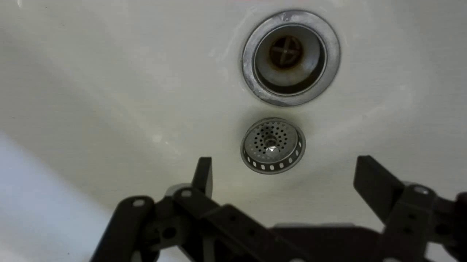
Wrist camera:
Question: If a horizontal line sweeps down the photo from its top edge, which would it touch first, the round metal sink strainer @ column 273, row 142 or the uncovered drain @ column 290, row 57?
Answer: the uncovered drain

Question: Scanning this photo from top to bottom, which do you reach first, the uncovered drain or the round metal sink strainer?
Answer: the uncovered drain

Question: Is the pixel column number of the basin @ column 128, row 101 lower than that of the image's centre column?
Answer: yes

